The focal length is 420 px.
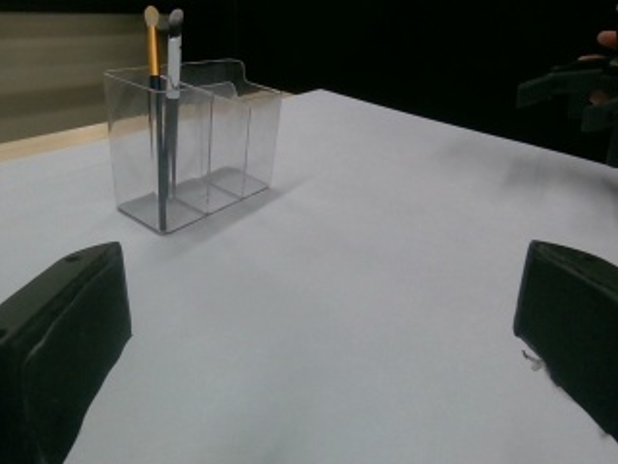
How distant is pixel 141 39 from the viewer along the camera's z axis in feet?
5.365

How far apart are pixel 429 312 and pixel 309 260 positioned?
85mm

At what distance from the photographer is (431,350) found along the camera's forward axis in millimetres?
236

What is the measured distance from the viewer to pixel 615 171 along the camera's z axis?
56.3cm

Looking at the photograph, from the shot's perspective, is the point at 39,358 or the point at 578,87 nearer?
the point at 39,358

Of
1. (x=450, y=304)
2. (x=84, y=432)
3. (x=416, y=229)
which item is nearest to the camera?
(x=84, y=432)

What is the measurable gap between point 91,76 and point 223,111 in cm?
152.4

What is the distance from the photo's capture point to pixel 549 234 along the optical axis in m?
0.386

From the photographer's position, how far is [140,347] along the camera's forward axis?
0.669 ft

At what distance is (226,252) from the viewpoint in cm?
28.7

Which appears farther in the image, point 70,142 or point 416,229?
point 70,142

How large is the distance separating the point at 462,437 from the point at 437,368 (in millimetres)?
39

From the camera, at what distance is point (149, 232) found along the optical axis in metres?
0.292

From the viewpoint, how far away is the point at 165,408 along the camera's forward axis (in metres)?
0.178

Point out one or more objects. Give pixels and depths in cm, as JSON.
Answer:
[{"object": "grey pen", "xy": [170, 107], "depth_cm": 24.9}]

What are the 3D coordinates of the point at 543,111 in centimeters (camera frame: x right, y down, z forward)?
(55.7, -28.8, 103.6)

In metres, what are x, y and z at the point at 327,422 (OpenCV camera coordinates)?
(0.008, 0.085, 0.187)

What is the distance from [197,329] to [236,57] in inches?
57.81
